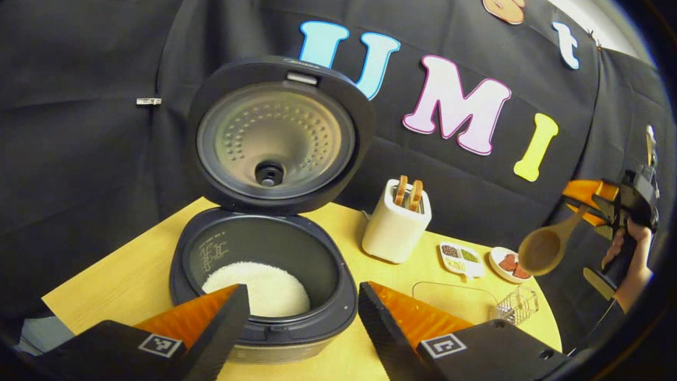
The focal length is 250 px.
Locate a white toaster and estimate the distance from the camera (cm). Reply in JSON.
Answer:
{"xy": [396, 229], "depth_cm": 55.4}

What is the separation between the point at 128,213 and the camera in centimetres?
73.1

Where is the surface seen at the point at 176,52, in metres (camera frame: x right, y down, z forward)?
(-0.594, -0.588, 0.649)

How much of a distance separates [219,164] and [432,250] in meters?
0.649

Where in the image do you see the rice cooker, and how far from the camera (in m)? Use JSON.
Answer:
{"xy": [266, 325], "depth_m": 0.209}

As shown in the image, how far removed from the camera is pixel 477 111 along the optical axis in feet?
2.381

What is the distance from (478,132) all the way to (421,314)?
2.769ft

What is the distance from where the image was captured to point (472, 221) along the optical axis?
0.878 metres

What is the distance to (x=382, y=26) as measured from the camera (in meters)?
0.645

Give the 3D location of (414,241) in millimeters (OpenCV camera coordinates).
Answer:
(184, 138, 565)

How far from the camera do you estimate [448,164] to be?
2.662 feet

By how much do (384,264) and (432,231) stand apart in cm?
40.1

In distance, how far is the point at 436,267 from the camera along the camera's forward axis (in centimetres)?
62.6

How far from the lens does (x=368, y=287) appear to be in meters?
0.141

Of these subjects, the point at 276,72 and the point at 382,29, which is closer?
the point at 276,72

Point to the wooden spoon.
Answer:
(542,248)

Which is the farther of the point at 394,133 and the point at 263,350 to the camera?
the point at 394,133

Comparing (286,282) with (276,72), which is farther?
(286,282)

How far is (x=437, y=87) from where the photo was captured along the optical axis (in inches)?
28.06

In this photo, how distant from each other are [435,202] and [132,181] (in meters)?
1.155
